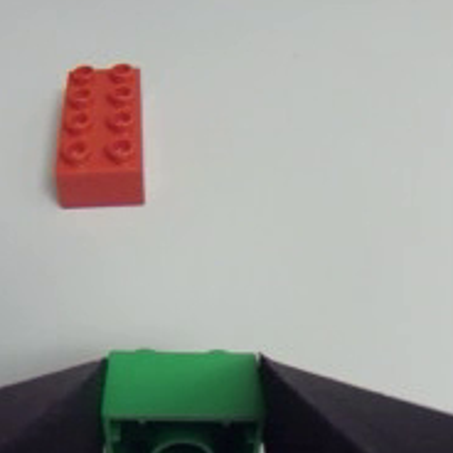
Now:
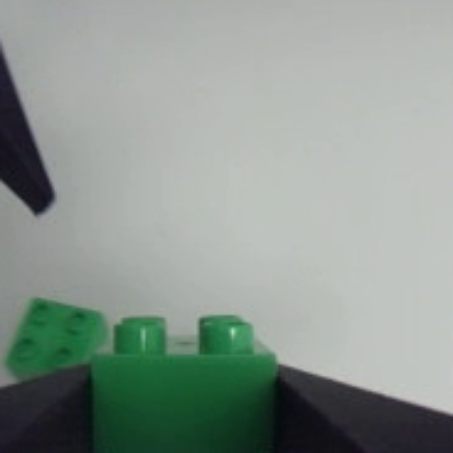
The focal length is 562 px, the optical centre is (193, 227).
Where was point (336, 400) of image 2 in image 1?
on the gripper
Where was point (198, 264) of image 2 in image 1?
[1, 3]
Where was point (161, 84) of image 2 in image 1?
out of view
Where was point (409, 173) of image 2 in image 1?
out of view
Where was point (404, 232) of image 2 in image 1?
out of view
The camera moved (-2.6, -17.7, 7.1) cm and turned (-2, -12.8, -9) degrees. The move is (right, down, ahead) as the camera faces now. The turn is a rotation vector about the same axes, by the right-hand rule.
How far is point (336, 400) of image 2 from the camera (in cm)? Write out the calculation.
In image 1: it moves with the camera, so can't triangulate
Depth by eye ≈ 7.4 cm
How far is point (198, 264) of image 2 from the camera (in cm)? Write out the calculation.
In image 1: (1, 3)
Lens distortion: too large to triangulate
Depth by eye ≈ 25.1 cm
